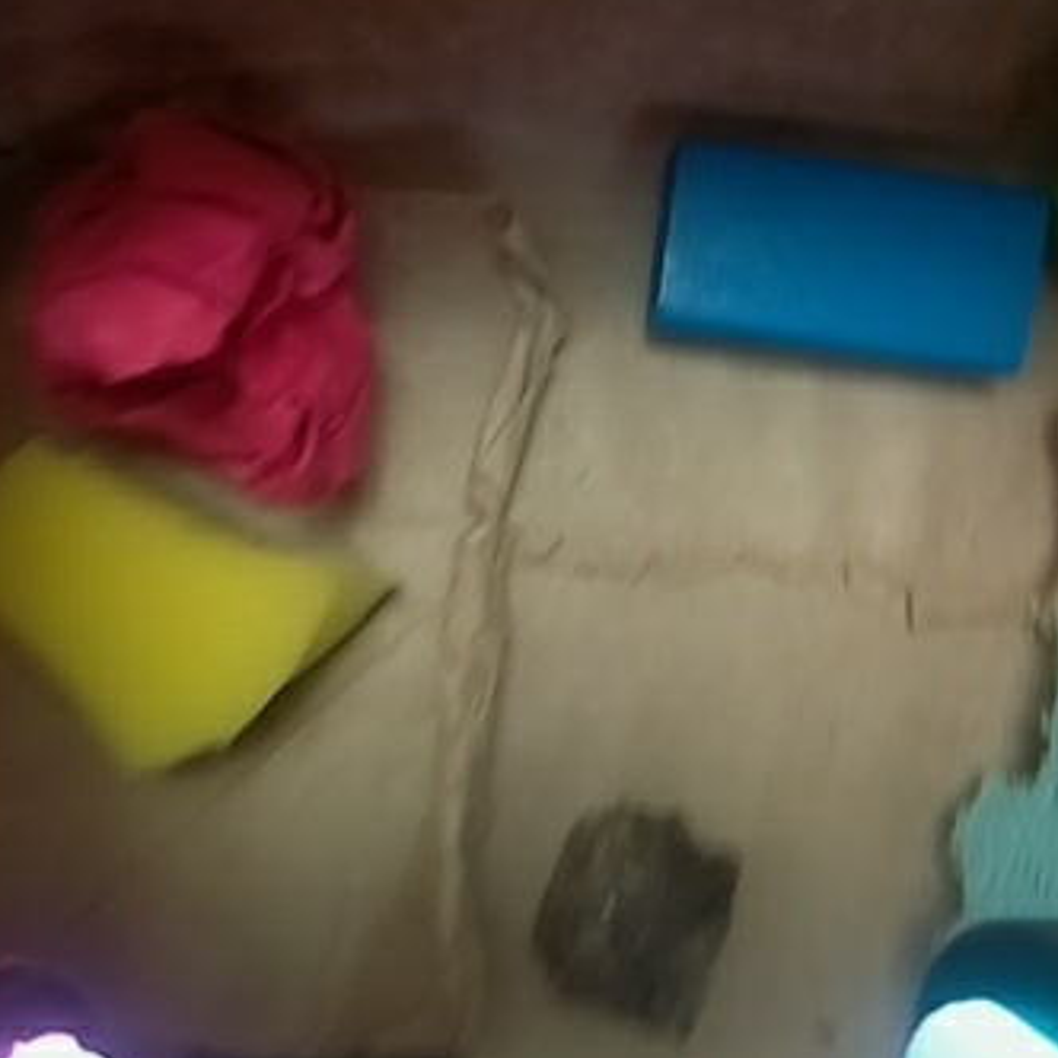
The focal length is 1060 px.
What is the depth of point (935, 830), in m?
0.191
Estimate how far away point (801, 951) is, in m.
0.190
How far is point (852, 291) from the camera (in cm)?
16.9
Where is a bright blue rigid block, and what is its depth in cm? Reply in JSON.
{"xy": [788, 253], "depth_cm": 16.9}
